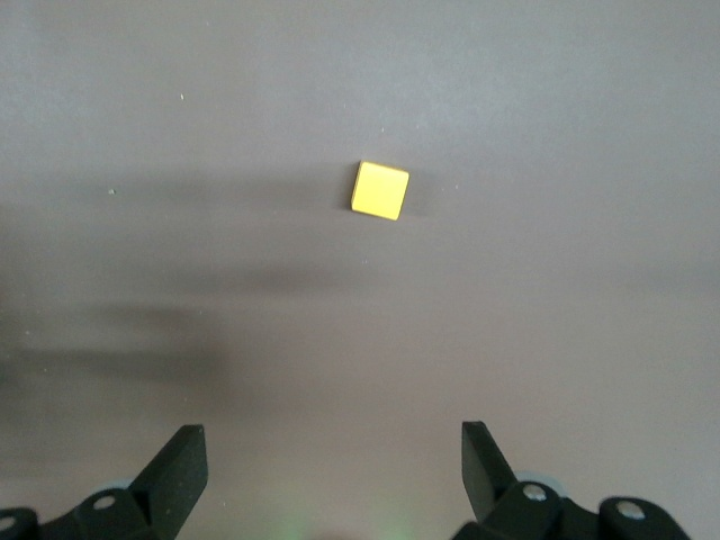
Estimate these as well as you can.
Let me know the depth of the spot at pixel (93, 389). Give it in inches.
Approx. 22.2 in
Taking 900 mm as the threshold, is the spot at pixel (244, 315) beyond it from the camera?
Nope
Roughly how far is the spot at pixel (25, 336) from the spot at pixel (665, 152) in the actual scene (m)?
Approx. 0.799 m
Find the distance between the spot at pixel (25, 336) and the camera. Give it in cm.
Approx. 54.0 cm
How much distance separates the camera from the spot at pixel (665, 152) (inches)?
Approx. 19.3 in
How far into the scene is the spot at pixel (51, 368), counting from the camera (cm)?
Approx. 55.4 cm
